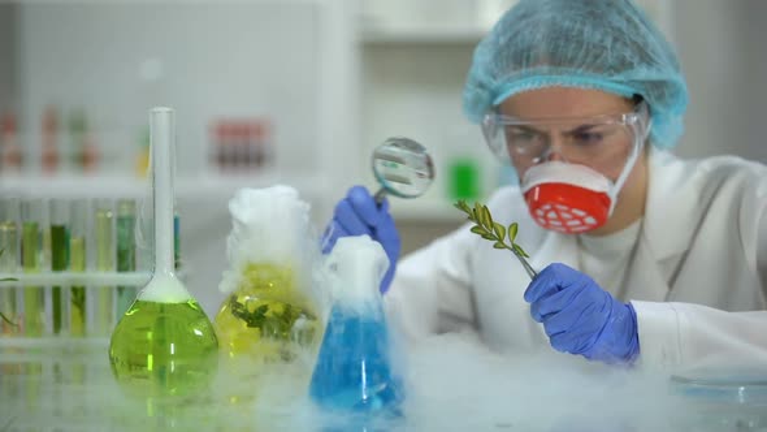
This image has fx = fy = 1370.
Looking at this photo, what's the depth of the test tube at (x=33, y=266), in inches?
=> I'd say 46.3 in.
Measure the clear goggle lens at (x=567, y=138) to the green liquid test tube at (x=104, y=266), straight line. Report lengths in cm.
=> Estimated: 46.9 cm.
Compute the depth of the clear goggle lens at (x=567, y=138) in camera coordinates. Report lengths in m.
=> It's about 1.347 m away.
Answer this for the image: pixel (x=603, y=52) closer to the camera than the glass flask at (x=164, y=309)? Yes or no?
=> no
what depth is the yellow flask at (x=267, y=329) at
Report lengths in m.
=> Depth: 1.109 m.
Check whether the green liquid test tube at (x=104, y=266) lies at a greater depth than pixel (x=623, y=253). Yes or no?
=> no
